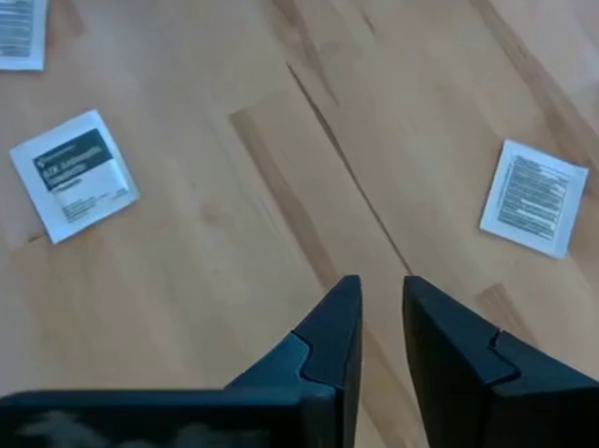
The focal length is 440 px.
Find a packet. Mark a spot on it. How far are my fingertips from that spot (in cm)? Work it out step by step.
Where the fingertips would meet: at (392, 299), depth ≈ 10.9 cm
Packet: at (535, 198), depth ≈ 24.8 cm
Ahead = object depth - fingertip depth = 24.8 - 10.9 = 13.9 cm
Right of the fingertips ≈ 9.5 cm
Down from the fingertips ≈ -3.3 cm
Straight-line distance = √(ahead² + right² + down²) = √(13.9² + 9.5² + (-3.3)²) = 17.2 cm
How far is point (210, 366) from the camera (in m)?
0.222
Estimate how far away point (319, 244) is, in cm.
23.6
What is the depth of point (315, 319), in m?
0.081
